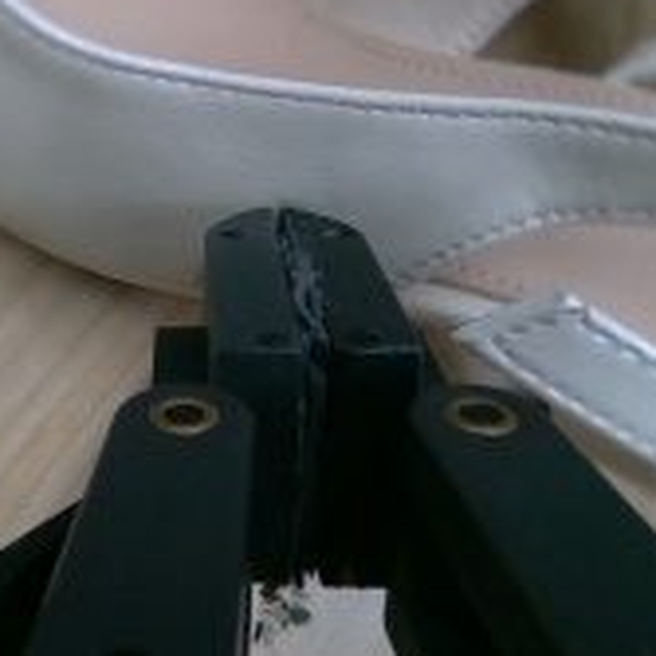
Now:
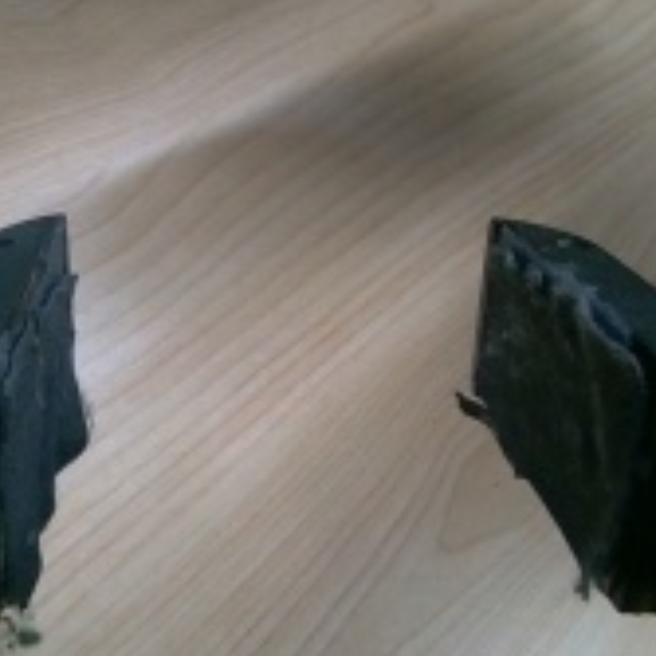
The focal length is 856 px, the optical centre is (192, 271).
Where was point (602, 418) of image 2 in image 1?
on the gripper
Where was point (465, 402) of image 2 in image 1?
out of view
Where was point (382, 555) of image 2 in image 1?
out of view
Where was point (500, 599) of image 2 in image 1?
out of view
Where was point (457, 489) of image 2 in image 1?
out of view
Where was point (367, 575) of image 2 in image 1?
out of view
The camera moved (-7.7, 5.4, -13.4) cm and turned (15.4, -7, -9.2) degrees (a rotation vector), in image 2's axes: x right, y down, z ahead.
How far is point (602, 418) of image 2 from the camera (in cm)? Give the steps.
Match in image 1: it moves with the camera, so can't triangulate
Estimated depth ~ 8.0 cm
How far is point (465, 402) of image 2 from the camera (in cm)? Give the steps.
Match in image 1: out of view, so can't triangulate
Estimated depth ~ 23.4 cm
